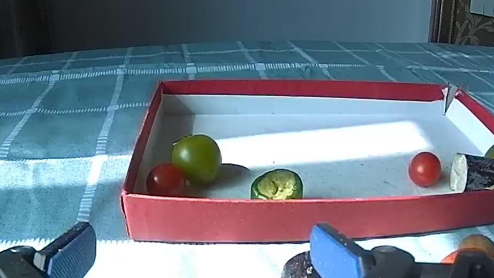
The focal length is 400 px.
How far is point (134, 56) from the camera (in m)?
0.60
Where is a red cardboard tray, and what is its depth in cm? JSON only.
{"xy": [352, 138], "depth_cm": 34.1}
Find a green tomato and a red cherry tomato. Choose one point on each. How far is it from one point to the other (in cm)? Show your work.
Green tomato: at (195, 155), depth ≈ 26.8 cm
Red cherry tomato: at (166, 179), depth ≈ 25.1 cm
Offset in the image plane ≈ 2.3 cm
Depth offset = 26.8 - 25.1 = 1.7 cm
Distance = sqrt(offset in the image plane^2 + depth offset^2) = sqrt(2.3^2 + 1.7^2) = 2.9 cm
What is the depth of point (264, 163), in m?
0.30
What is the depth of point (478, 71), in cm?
55.9
